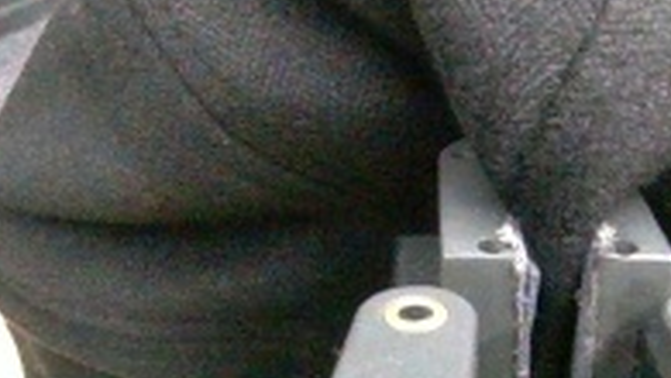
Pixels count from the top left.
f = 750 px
From where this photo was taken, how far away is point column 597, row 25 (inches)? -> 3.0in
Please tell me the depth of point column 645, row 252 as seen from the camera. [inches] -> 3.0in
Estimate the distance between the camera and point column 552, row 269. [inches] -> 3.3in
Find the depth of point column 366, row 87. [inches] -> 3.7in
